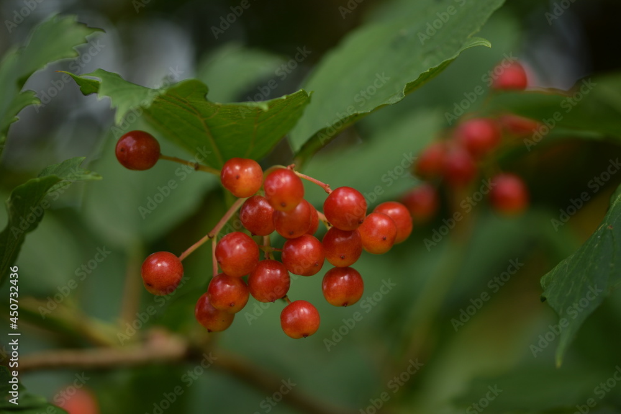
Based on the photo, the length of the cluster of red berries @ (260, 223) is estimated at 5.8 cm.
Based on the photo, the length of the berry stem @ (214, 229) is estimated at 1.8 cm.
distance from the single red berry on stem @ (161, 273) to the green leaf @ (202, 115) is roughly 3.3 cm
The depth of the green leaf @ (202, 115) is 15.5 cm.
